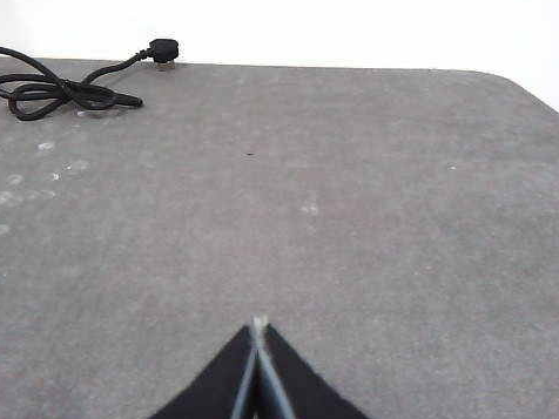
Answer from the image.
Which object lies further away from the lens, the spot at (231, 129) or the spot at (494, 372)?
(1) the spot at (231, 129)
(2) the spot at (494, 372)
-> 1
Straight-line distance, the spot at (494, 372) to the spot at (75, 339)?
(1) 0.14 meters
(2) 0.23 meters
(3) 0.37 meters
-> 2
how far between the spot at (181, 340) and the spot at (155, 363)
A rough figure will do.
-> 0.02 meters.
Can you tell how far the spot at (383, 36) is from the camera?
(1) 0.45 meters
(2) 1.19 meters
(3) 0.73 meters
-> 3
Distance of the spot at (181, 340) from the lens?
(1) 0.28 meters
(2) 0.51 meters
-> 1
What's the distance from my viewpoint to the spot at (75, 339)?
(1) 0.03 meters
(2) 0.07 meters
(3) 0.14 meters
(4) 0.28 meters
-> 4
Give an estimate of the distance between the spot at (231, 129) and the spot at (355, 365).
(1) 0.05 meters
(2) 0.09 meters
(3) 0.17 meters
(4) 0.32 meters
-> 4
